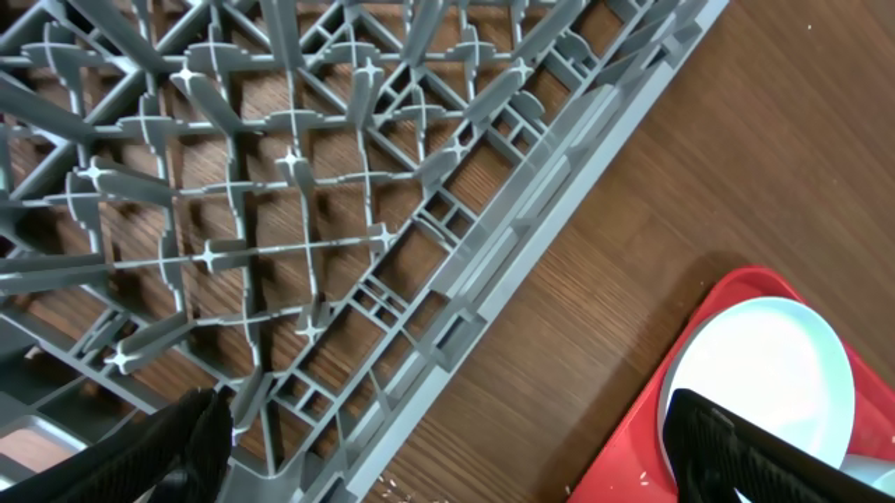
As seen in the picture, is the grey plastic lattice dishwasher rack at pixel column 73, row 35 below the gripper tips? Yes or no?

No.

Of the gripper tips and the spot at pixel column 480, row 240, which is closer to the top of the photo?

The spot at pixel column 480, row 240.

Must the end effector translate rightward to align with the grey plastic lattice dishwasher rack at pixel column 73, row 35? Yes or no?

No.

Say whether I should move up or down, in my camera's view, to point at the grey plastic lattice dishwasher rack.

Up.

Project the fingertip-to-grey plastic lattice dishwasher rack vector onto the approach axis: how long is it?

0.197 meters.

